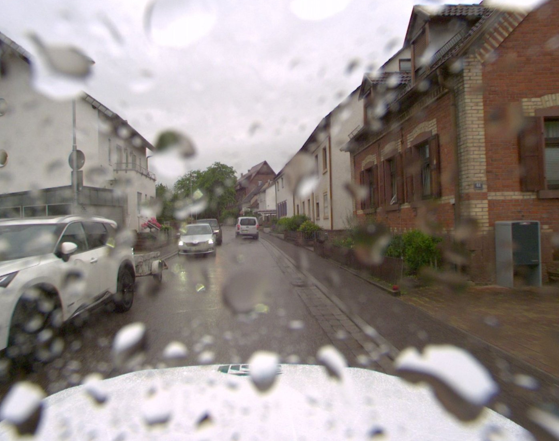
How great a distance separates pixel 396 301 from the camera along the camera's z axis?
7.06 meters

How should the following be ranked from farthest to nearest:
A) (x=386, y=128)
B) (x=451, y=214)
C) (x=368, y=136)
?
(x=368, y=136) > (x=386, y=128) > (x=451, y=214)

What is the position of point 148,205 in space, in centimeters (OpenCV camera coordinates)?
(-889, -103, 2537)

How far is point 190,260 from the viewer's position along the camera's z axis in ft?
53.5

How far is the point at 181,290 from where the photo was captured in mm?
8416

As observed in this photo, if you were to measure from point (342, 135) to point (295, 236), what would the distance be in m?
6.14

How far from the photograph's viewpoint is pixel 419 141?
10.9 meters

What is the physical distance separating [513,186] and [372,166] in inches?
255

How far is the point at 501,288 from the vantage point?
315 inches

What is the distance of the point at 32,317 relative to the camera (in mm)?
3689

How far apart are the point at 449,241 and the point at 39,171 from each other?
20.5 metres

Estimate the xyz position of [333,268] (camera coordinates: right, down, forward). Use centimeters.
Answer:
(152, 139, 1164)

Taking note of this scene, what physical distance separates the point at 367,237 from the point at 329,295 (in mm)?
4982

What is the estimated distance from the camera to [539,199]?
8.68 m

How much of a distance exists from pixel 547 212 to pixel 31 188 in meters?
22.7

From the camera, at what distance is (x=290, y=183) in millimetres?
44451

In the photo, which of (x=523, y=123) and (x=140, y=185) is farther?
(x=140, y=185)

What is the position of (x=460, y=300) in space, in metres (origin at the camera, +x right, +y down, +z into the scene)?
(3.08, 1.37, 7.07)

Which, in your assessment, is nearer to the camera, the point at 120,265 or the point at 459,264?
the point at 120,265

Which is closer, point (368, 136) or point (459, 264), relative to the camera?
point (459, 264)

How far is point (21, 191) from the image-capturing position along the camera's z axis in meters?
17.6

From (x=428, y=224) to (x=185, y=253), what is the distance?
393 inches

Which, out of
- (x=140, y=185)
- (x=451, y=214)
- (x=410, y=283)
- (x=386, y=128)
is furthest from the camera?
(x=140, y=185)
